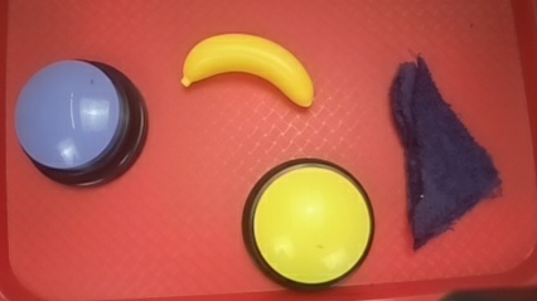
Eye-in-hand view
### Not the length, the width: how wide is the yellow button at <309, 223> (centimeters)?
8.0 centimeters

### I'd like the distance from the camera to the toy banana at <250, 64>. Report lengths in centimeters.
27.2 centimeters

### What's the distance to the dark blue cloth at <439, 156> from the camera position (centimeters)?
27.5 centimeters

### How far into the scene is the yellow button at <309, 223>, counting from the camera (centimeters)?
25.2 centimeters

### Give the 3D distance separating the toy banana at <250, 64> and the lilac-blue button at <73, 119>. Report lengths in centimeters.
11.7 centimeters

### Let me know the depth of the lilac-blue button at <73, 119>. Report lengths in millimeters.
254 millimeters

